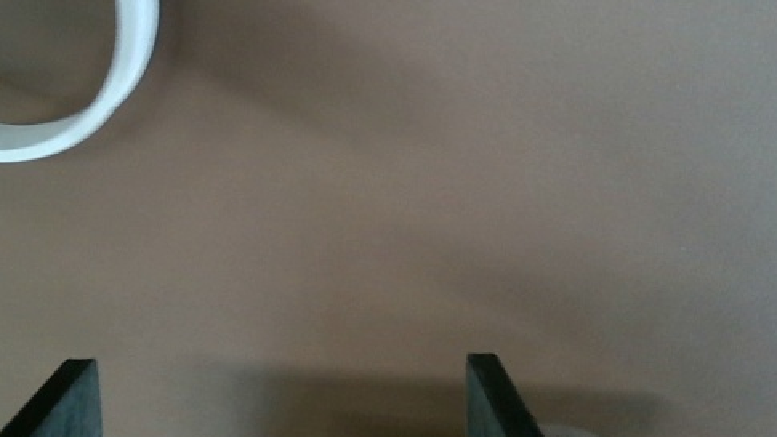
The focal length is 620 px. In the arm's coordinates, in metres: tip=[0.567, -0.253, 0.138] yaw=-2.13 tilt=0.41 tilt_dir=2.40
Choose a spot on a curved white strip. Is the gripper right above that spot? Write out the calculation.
Curved white strip: at (120, 16)
Spot straight below the gripper: (325, 122)
Error right in the image ≈ -0.083 m
Error up in the image ≈ 0.055 m
Image right, in the arm's axes = (cos(yaw), sin(yaw)) = (cos(-2.13), sin(-2.13)) = (-0.531, -0.848)
Image up, in the arm's axes = (-sin(yaw), cos(yaw)) = (0.848, -0.531)
Move = error right × image right + error up × image up = -0.083 × (-0.531, -0.848) + 0.055 × (0.848, -0.531) = (0.091, 0.041) m
New position = tip + move = (0.567, -0.253) + (0.091, 0.041) = (0.658, -0.212) m
Distance to move = √(0.091² + 0.041²) = 0.100 m
Lined up (within 0.02 m)? 0.100 ≥ 0.02, so no
